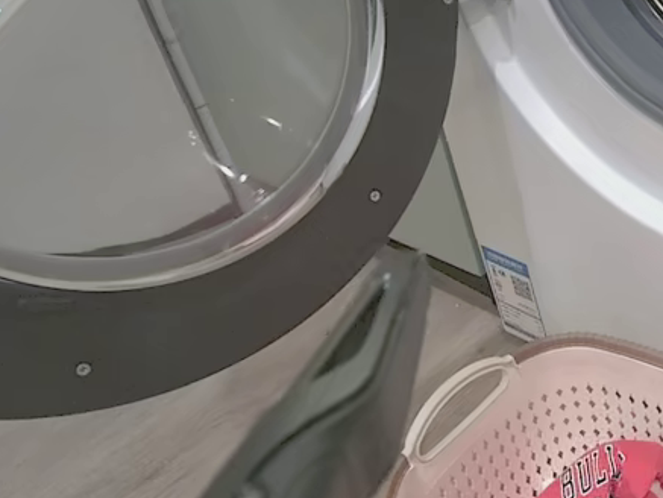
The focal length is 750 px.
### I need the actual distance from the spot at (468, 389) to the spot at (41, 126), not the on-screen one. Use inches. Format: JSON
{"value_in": 13.1}

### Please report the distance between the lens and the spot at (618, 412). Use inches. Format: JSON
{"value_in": 23.6}

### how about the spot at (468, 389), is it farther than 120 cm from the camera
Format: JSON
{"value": false}

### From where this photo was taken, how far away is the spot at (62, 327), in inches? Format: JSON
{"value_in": 19.6}

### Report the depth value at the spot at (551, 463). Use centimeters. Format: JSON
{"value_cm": 64.7}

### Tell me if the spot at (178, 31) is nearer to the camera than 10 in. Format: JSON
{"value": false}

